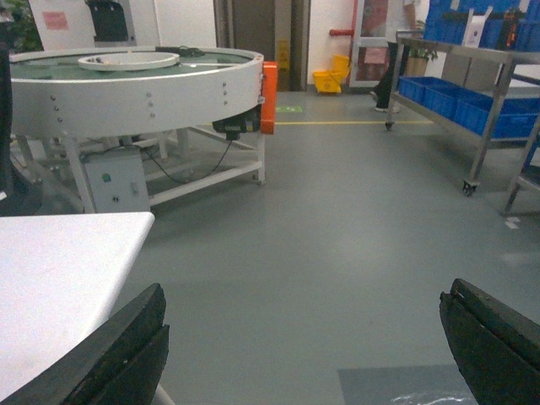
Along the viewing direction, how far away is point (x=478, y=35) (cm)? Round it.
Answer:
238 centimeters
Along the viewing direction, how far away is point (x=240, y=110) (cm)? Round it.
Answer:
186 centimeters
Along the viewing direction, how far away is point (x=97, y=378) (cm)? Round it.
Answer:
7 centimeters
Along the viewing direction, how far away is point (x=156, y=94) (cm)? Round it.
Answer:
149 centimeters
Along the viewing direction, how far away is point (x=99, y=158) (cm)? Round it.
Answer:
159 centimeters
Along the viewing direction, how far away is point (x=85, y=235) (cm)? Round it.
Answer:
57 centimeters
